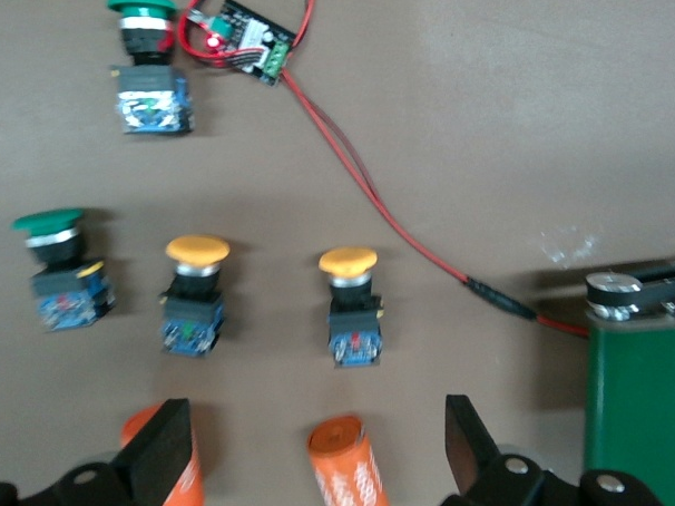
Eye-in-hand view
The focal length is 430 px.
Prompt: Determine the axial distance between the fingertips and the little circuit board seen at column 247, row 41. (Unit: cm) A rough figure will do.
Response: 12 centimetres

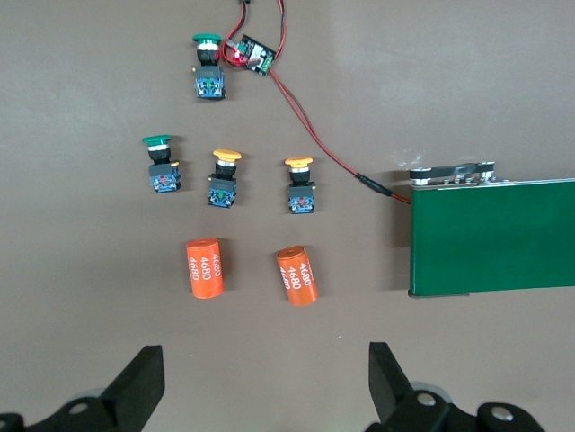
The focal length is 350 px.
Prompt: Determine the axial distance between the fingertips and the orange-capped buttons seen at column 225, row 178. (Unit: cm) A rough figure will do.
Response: 33 centimetres

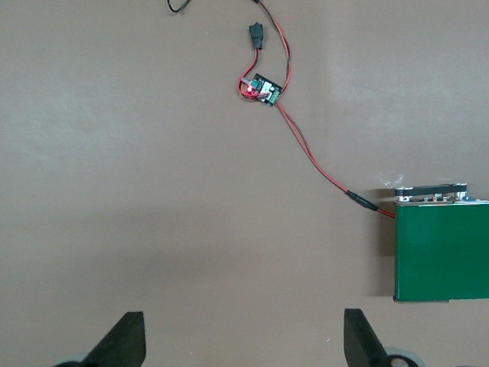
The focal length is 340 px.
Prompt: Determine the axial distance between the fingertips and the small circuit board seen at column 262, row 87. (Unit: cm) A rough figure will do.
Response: 40 centimetres

